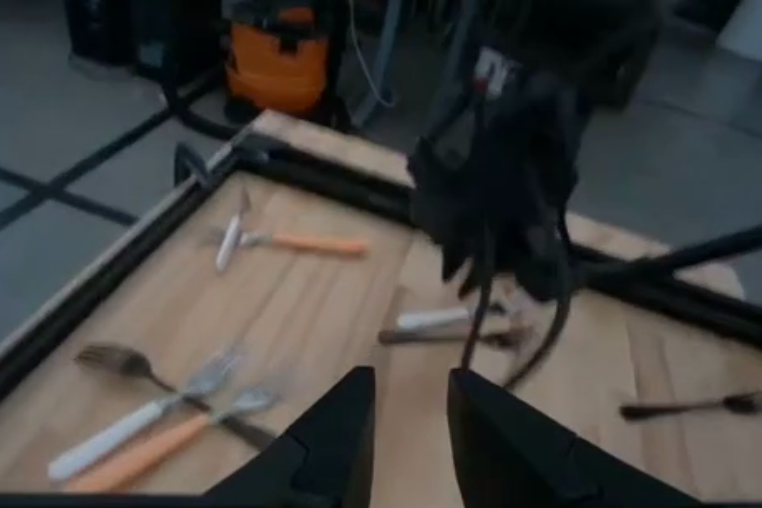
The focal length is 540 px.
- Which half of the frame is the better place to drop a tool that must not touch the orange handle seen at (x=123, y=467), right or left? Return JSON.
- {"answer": "right"}
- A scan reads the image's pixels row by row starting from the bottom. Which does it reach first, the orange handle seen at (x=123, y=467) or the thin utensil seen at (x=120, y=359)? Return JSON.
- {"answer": "the orange handle"}
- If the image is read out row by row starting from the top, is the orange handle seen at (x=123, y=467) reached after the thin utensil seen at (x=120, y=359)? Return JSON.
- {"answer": "yes"}
